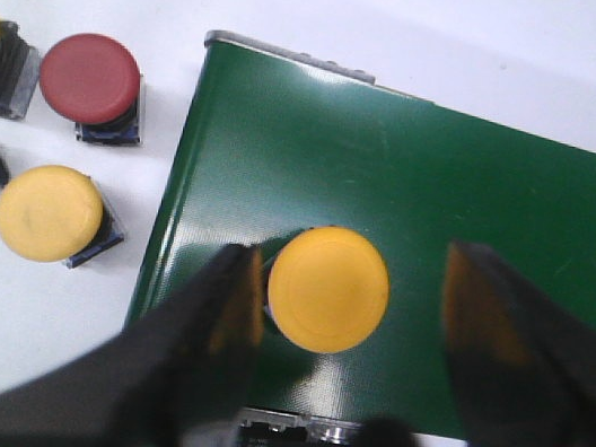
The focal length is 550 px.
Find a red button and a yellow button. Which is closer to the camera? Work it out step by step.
Red button: at (89, 79), depth ≈ 23.0 cm
Yellow button: at (327, 278), depth ≈ 18.2 cm
Depths: 18.2 < 23.0
Closer to the camera: yellow button
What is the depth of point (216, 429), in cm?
8.9
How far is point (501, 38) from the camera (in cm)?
37.0
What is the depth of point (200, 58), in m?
0.32
